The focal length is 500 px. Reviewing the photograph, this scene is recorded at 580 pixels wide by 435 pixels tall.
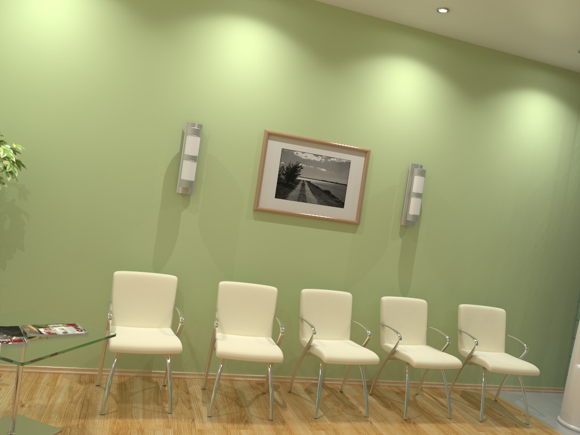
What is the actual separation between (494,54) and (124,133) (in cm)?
354

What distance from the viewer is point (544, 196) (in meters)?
5.16

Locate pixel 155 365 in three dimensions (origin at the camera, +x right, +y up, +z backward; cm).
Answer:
(-112, -123, -417)

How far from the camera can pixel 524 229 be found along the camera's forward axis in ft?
16.8

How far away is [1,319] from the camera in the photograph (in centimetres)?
313

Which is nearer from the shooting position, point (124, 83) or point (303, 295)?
point (124, 83)

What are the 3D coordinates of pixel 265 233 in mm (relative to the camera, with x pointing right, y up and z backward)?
(-213, -140, -4352)

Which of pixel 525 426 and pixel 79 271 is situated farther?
pixel 525 426

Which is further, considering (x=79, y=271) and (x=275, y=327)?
(x=275, y=327)

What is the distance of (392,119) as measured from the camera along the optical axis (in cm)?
462

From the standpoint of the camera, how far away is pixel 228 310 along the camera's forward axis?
4062 millimetres

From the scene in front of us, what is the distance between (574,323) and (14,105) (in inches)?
224

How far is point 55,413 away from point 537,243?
461 cm

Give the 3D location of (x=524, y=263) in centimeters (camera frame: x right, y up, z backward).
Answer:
(240, -47, -514)

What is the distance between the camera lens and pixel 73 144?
12.7 feet

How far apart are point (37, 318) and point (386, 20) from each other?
3716 mm

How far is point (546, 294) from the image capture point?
5.25 meters

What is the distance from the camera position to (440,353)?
14.2ft

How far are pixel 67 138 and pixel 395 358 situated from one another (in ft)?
10.6

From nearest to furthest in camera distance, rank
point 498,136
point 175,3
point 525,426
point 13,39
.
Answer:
point 13,39 < point 175,3 < point 525,426 < point 498,136

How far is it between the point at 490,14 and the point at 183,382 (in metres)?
3.93

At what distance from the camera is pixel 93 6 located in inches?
152

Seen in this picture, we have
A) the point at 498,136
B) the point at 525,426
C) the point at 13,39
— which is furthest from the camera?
the point at 498,136
